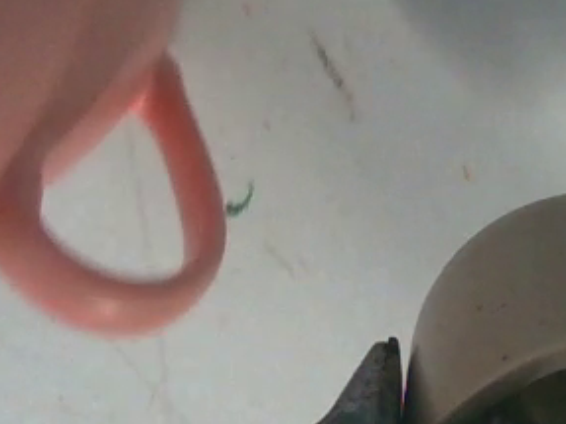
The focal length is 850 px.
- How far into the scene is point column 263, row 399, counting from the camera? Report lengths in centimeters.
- 26.1 centimetres
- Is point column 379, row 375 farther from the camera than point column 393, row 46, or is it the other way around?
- point column 393, row 46
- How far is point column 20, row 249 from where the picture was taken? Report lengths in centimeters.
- 14.8 centimetres
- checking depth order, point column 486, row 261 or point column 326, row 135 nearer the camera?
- point column 486, row 261
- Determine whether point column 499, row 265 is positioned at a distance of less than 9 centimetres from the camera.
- no
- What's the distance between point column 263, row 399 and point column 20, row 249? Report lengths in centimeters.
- 12.9 centimetres
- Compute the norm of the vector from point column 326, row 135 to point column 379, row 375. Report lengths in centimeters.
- 10.5 centimetres
